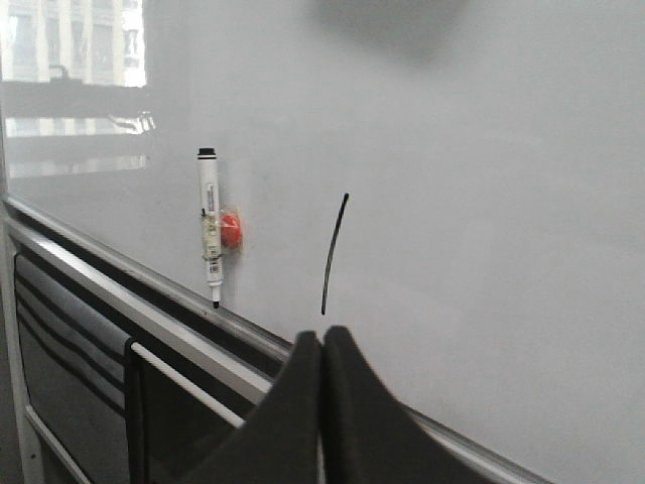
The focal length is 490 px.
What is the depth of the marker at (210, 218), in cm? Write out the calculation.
Real size ~ 13.9 cm
Endpoints: (206, 147), (215, 307)
Apparent size = sqrt((215 - 206)**2 + (307 - 147)**2) = 160 px
Depth = focal length * real size / apparent size = 490 * 13.9 / 160 = 42.6 cm
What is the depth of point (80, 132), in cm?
61.1
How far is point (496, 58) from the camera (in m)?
0.25
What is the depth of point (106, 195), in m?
0.59
